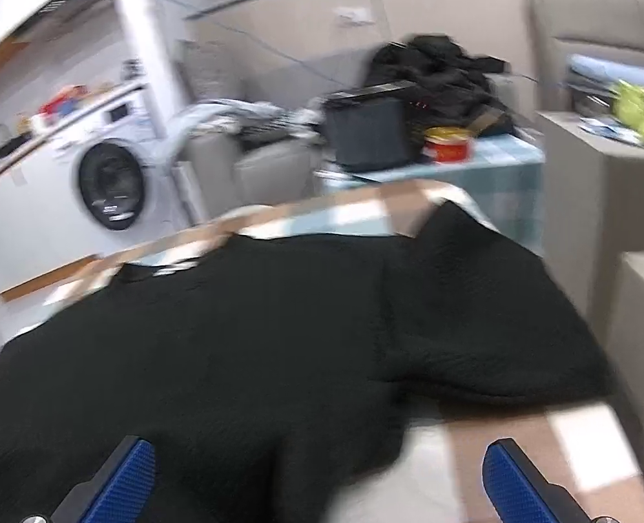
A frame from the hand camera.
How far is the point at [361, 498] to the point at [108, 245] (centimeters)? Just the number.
245.6
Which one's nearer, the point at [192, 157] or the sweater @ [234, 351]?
sweater @ [234, 351]
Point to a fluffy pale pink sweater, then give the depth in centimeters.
not in view
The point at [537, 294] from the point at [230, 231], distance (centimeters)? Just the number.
43.3
